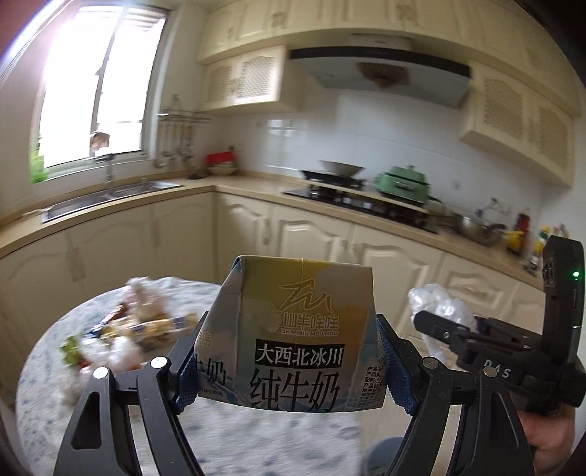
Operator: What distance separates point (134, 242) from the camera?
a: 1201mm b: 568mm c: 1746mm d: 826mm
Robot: d
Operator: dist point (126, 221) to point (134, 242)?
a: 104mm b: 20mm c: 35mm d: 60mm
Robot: a
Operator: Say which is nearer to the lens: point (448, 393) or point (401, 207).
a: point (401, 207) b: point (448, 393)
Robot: b
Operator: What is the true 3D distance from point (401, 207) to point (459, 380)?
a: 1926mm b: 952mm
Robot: b
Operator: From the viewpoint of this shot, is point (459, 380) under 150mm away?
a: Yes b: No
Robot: a
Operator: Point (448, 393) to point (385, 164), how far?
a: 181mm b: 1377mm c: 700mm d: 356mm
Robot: b
